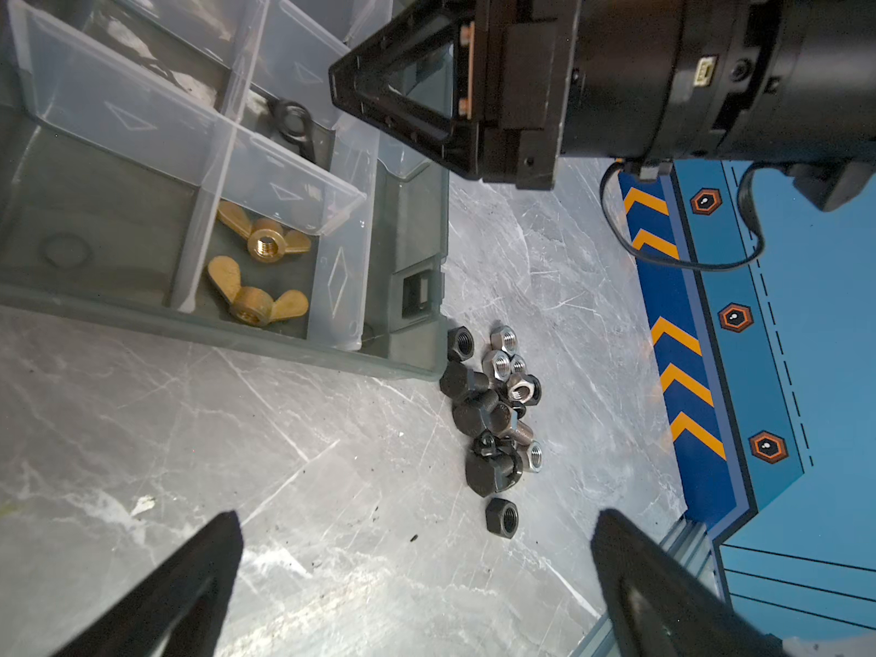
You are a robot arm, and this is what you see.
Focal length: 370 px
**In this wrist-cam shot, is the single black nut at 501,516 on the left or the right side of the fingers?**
right

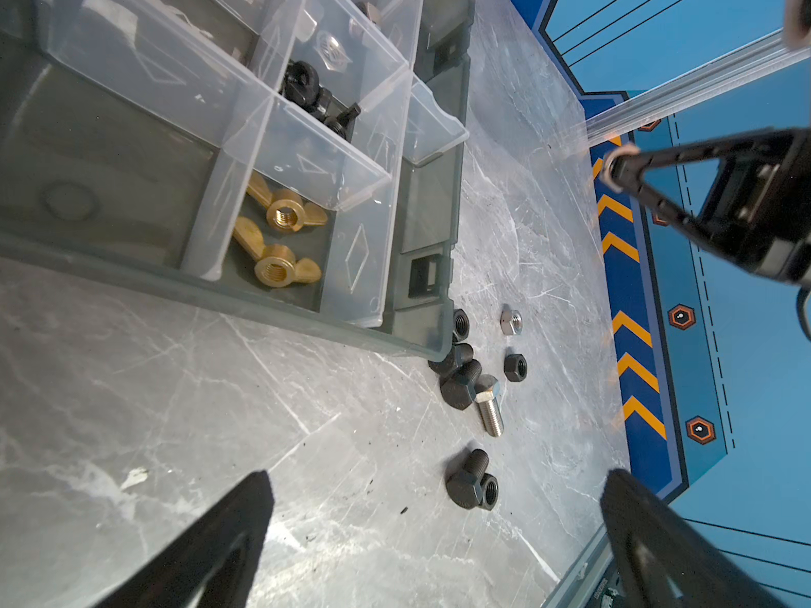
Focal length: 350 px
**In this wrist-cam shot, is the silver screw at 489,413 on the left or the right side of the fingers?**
right

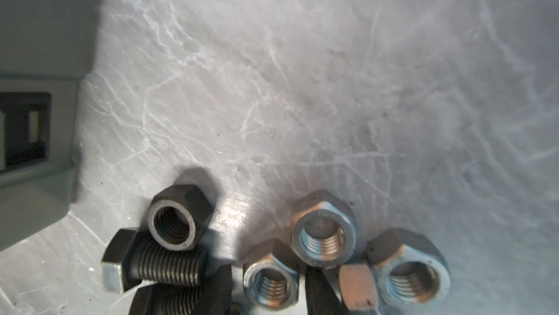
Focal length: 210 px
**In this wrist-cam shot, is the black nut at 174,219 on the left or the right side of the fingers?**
left

